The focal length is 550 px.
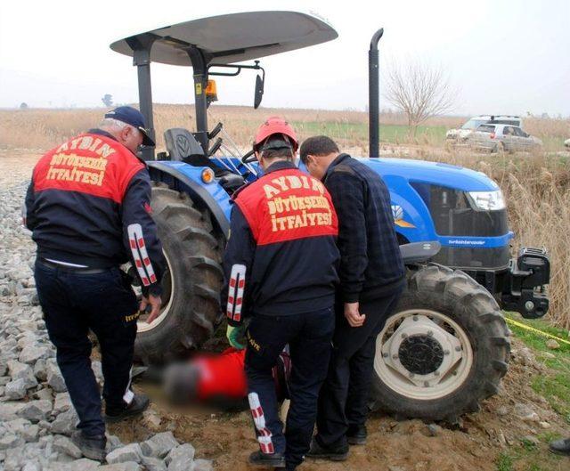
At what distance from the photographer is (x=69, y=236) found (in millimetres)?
2664

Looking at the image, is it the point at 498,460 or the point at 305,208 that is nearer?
the point at 305,208

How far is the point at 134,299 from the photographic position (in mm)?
2934

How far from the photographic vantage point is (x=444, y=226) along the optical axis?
3947 millimetres

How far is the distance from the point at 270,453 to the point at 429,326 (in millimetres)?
1223

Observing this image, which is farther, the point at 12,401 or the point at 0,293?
the point at 0,293

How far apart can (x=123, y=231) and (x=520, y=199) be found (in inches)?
281

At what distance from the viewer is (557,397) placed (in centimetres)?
410

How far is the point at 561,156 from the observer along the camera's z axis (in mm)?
10633

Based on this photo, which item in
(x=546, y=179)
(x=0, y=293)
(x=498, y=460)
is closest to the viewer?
(x=498, y=460)

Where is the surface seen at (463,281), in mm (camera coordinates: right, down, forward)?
(1068, 277, 3277)

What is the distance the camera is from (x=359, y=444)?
3152 millimetres

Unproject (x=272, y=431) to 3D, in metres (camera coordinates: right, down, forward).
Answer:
(-0.06, 0.98, 2.75)

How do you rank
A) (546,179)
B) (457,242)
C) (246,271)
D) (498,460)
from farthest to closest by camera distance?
(546,179)
(457,242)
(498,460)
(246,271)

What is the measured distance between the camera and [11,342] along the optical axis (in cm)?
393

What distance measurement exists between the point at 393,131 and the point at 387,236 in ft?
46.8

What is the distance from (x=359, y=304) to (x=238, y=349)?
0.78 meters

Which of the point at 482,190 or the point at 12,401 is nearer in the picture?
the point at 12,401

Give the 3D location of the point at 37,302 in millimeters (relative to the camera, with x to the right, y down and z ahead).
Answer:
(-2176, 588, 4824)

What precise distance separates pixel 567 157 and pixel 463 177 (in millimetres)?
7813

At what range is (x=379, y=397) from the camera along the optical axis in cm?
335

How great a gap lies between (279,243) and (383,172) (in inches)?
67.3

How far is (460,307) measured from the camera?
127 inches
